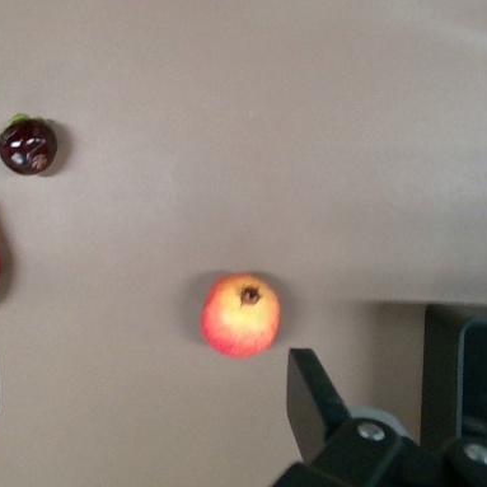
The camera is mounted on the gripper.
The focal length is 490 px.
TCP to the dark round fruit, side/vertical/depth components? 14.0 cm left, 7.6 cm up, 34.5 cm forward
Tell me the gap between the fingertips and the apple near 240,308. 29.3 cm
